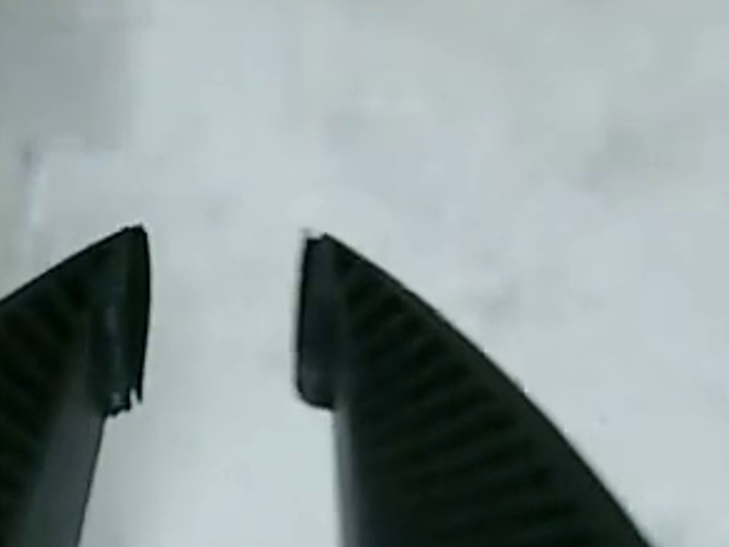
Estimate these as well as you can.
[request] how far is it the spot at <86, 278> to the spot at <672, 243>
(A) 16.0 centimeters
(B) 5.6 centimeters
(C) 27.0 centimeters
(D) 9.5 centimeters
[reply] (D)
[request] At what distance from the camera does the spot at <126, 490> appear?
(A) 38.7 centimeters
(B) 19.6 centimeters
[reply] (B)
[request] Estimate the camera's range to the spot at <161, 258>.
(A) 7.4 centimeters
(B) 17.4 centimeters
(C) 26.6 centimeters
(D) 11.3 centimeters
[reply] (B)
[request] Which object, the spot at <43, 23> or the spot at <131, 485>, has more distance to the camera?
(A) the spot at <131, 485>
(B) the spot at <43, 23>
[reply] (A)
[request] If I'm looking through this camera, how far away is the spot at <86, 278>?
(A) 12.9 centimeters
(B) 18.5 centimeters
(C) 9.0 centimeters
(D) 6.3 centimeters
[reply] (A)
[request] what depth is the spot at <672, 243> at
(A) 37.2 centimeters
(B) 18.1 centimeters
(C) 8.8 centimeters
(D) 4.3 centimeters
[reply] (B)
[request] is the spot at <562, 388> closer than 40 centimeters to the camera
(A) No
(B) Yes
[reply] (B)
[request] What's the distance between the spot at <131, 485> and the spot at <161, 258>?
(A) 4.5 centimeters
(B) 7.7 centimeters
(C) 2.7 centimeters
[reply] (A)
